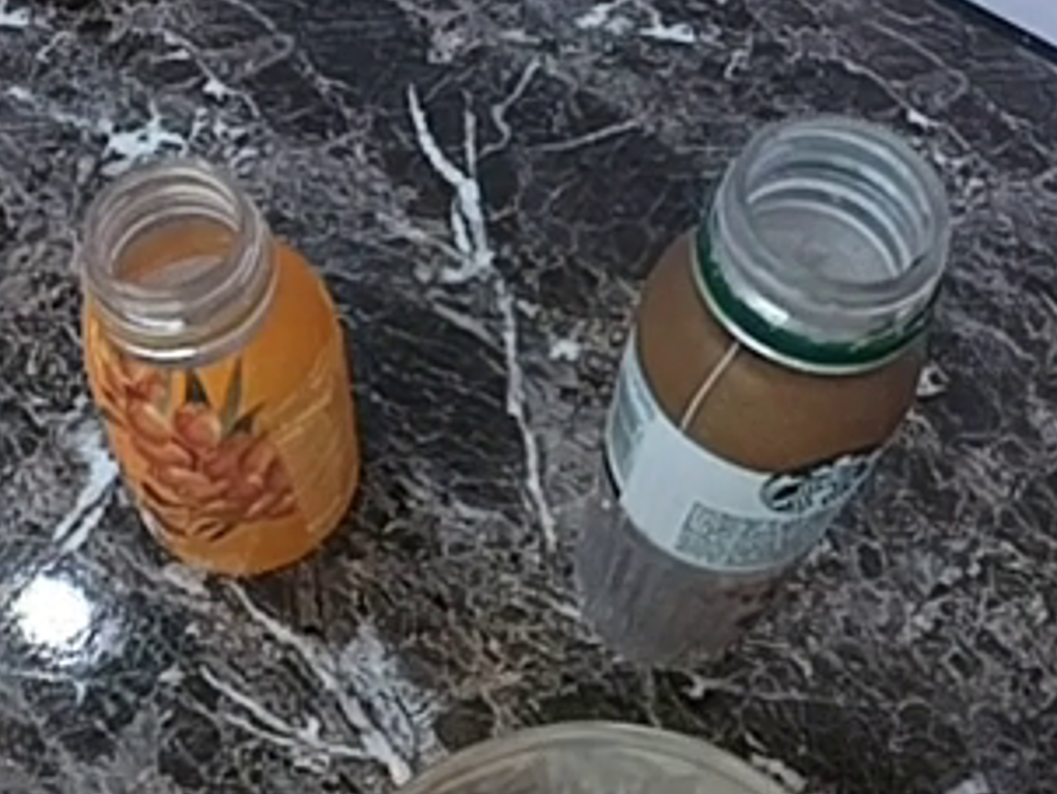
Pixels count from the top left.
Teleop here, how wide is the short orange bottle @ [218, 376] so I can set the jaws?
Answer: To fit around the short orange bottle @ [218, 376], the fingers should spread 5.6 cm.
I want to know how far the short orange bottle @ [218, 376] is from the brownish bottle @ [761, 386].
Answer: As the crow flies, the short orange bottle @ [218, 376] to the brownish bottle @ [761, 386] is 11.5 cm.
